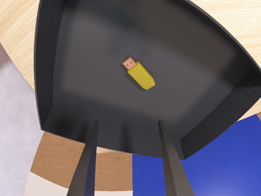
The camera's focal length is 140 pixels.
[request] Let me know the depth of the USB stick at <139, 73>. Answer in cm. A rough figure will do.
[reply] 17
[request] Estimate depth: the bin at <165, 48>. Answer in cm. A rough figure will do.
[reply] 15
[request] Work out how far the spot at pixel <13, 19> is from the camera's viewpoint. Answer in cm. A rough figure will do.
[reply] 12
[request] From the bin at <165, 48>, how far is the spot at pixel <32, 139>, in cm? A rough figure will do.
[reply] 58
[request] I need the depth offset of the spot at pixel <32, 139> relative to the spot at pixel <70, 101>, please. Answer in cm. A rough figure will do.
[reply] 23
